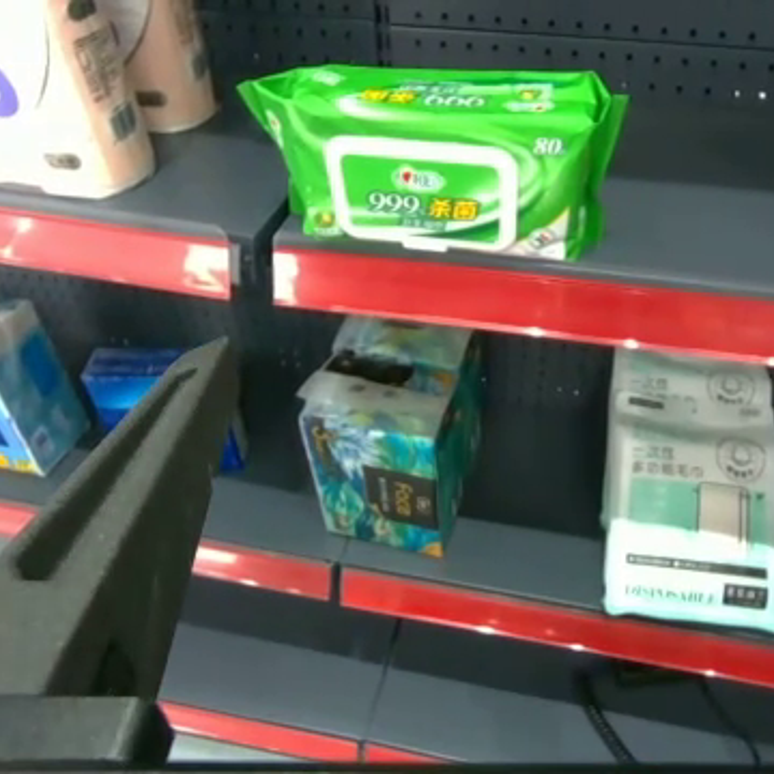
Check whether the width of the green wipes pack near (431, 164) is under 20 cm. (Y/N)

Y

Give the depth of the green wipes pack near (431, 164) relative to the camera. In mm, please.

402

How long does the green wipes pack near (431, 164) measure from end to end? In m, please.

0.194

